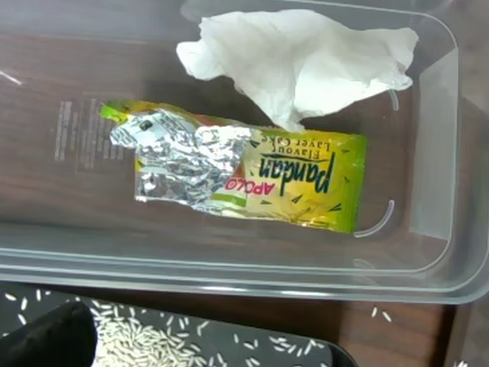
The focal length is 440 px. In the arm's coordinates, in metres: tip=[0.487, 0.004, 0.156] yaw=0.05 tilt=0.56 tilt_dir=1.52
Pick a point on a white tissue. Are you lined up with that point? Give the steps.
White tissue: pixel (306, 66)
Spot straight below the gripper: (285, 278)
Offset right in the picture ≈ 0.010 m
Offset up in the picture ≈ 0.094 m
Picture right, in the arm's axes = (cos(yaw), sin(yaw)) = (cos(0.05), sin(0.05)) = (0.999, 0.050)
Picture up, in the arm's axes = (-sin(yaw), cos(yaw)) = (-0.050, 0.999)
Move = offset right · picture right + offset up · picture up = 0.010 · (0.999, 0.050) + 0.094 · (-0.050, 0.999) = (0.005, 0.094) m
Target = tip + move = (0.487, 0.004) + (0.005, 0.094) = (0.492, 0.098) m
Distance to move = √(0.005² + 0.094²) = 0.094 m
Lined up (within 0.02 m)? 0.094 ≥ 0.02, so no
